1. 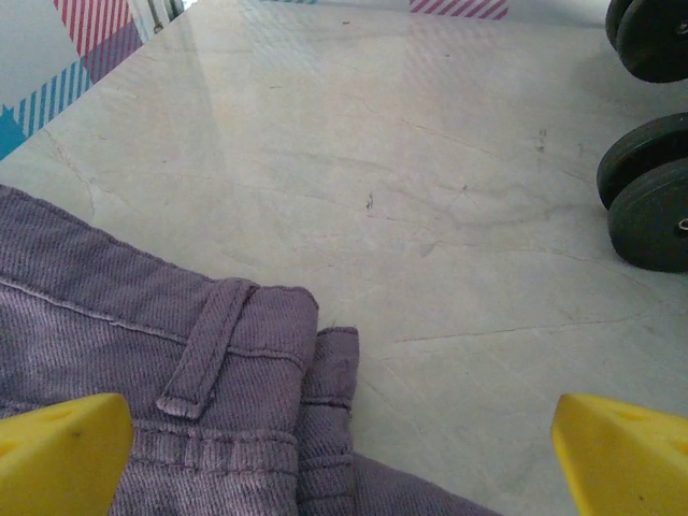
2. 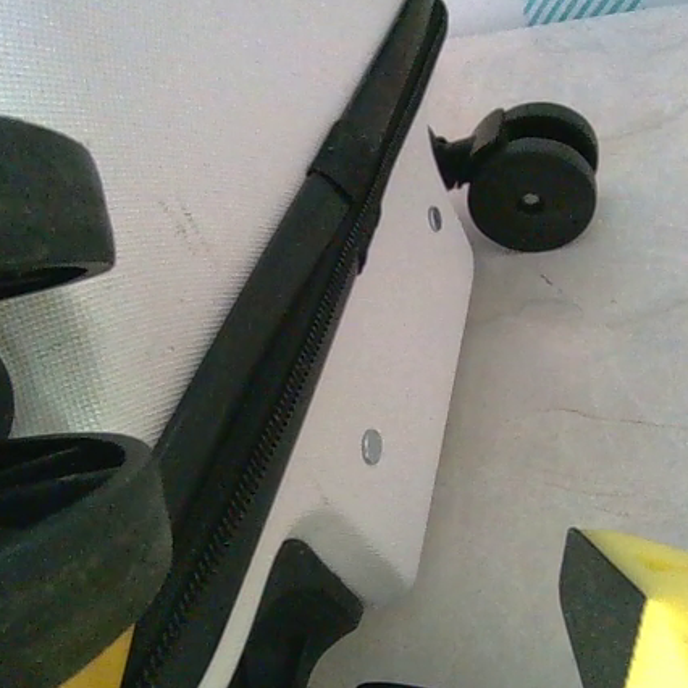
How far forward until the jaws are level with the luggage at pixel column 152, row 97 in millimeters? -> That'd be 72 mm.
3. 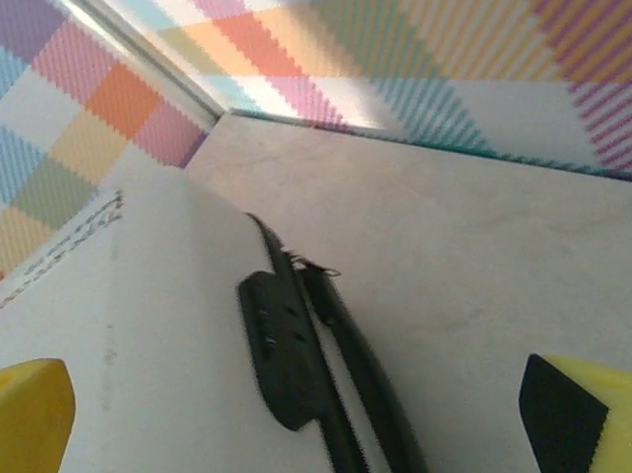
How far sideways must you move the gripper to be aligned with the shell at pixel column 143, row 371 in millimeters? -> Best guess: 55 mm to the left.
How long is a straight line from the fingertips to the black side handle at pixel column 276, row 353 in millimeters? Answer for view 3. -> It measures 125 mm.
